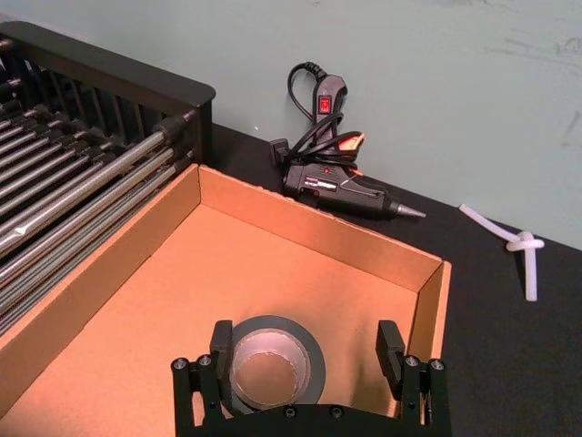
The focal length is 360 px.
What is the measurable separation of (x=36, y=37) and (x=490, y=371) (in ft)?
1.417

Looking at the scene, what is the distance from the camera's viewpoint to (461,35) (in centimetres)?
24.9

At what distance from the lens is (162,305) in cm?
23.4

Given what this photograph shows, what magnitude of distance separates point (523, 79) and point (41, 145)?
15.58 inches

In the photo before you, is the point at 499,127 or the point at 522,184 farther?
the point at 522,184

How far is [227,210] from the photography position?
296 mm

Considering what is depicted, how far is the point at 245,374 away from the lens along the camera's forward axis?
0.210 m

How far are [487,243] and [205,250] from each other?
0.788 ft

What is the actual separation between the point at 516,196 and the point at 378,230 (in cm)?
12.4

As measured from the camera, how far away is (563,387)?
0.228 m

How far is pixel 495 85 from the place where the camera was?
26.0cm

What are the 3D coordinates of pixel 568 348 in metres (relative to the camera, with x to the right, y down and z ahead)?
(0.193, 0.087, 0.248)

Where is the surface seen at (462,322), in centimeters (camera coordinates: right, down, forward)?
(12.1, 7.0, 25.4)

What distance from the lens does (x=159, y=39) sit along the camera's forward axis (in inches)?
14.24

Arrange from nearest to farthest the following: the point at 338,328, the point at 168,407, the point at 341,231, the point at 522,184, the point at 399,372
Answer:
the point at 399,372, the point at 168,407, the point at 338,328, the point at 341,231, the point at 522,184

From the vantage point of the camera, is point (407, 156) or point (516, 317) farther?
point (407, 156)

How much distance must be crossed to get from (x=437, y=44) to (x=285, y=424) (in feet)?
0.870

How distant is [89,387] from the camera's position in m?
0.195

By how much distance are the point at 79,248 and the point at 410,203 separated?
272 mm

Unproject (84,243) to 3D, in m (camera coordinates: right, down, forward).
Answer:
(-0.122, 0.011, 0.208)

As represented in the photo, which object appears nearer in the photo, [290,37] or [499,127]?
[499,127]

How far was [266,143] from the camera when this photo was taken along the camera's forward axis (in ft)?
1.253

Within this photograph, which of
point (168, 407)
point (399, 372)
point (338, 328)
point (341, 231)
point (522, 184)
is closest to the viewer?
point (399, 372)
